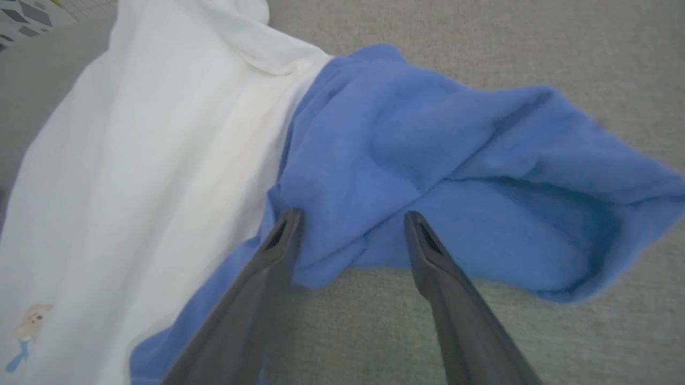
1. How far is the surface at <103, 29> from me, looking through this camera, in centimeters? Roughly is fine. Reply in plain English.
The z-distance from the camera to the surface at <103, 29> is 25 cm.
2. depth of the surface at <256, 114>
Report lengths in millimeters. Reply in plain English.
The z-distance from the camera to the surface at <256, 114> is 151 mm.
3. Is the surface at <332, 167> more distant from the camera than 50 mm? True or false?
True
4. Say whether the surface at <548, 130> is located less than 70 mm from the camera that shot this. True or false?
False
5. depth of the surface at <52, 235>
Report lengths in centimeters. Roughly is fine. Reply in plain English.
Looking through the camera, the surface at <52, 235> is about 15 cm away.
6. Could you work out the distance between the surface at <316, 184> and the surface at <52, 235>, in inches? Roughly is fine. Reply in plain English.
The Euclidean distance from the surface at <316, 184> to the surface at <52, 235> measures 7 in.
